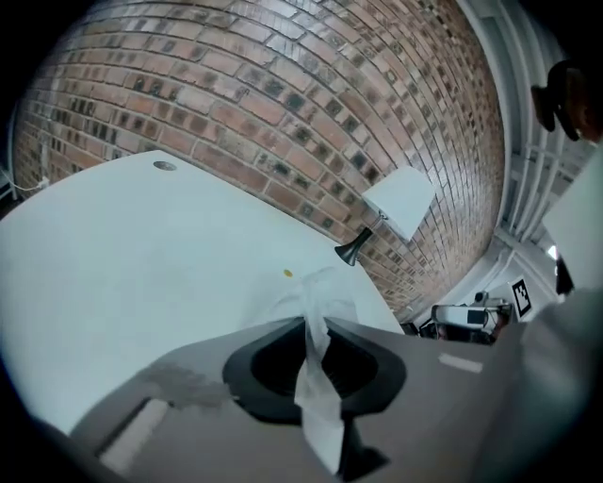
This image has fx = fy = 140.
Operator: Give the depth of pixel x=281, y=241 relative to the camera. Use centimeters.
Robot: About 31.1 centimeters from the camera.
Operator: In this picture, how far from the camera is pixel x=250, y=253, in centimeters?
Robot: 22.1 centimeters, roughly.
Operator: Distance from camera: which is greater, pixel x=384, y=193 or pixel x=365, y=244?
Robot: Pixel x=365, y=244 sits farther back.
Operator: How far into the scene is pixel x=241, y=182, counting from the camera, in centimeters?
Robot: I'd estimate 38.4 centimeters.
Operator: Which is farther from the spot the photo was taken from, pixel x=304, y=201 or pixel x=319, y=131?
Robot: Pixel x=304, y=201 is the farther one.
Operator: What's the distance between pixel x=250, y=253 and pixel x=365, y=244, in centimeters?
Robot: Around 56.9 centimeters.
